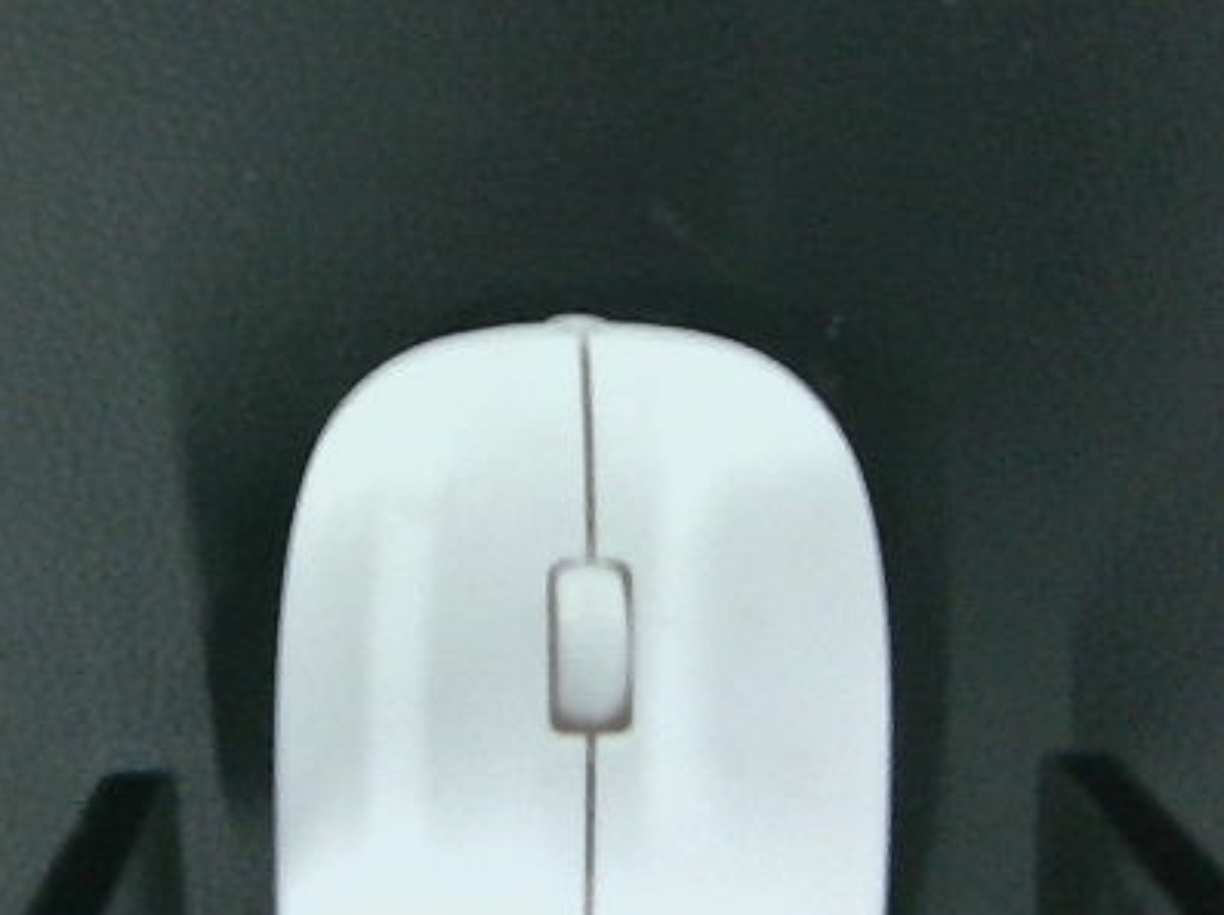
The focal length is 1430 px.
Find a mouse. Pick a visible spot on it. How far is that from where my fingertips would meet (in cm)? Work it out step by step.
Where the fingertips would meet: at (598, 796), depth ≈ 16.0 cm
Mouse: at (587, 636), depth ≈ 13.0 cm
Forward = object depth - fingertip depth = 13.0 - 16.0 = -3.0 cm
Right of the fingertips ≈ -0.3 cm
Down from the fingertips ≈ -2.5 cm
Total distance = √(forward² + right² + down²) = √((-3.0)² + (-0.3)² + (-2.5)²) = 3.9 cm
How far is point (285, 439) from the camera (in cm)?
14.6
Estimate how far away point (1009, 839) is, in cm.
15.9
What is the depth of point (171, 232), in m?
0.141
